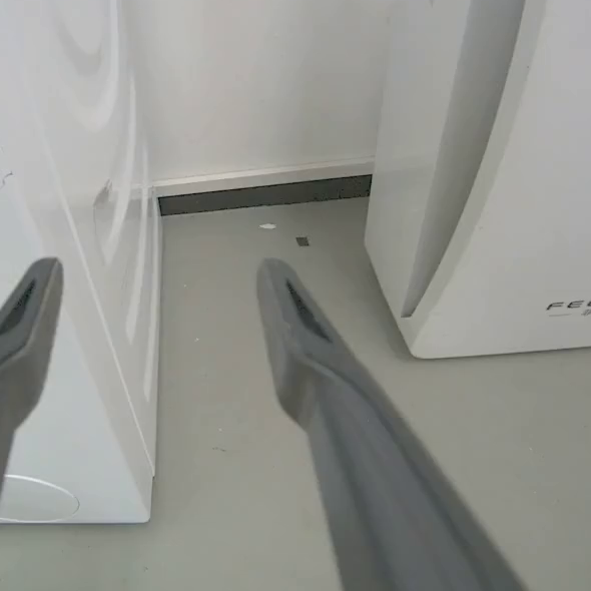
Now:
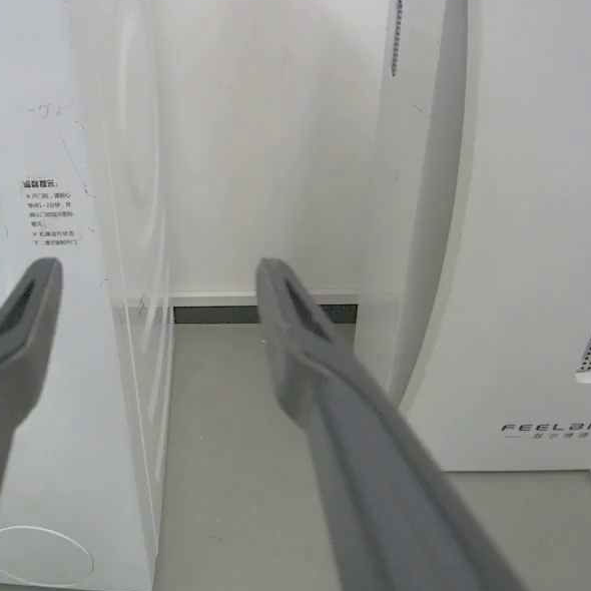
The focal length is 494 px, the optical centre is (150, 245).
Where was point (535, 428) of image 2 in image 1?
[586, 304]
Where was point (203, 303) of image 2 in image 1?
[195, 189]
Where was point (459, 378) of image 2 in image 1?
[503, 256]
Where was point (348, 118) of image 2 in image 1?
out of view
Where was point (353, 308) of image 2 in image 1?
[365, 179]
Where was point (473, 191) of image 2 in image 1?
out of view
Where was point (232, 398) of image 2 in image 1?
[229, 293]
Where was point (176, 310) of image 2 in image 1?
[162, 200]
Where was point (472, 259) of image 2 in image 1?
[540, 102]
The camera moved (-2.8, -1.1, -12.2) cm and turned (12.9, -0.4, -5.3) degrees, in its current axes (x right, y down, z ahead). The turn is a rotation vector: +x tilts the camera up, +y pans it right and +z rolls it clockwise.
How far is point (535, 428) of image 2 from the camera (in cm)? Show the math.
In image 1: (586, 304)
Lens distortion: too large to triangulate
Depth ≈ 57.1 cm
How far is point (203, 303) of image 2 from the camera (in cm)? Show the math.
In image 1: (195, 189)
Lens distortion: small
Corrected for the turn = (195, 189) rotated by (-12.9, 0.4, 5.3) degrees = (198, 305)
Parallax in x = 198 - 203 = -5 px, too small to triangulate
Depth ≈ 95.0 cm
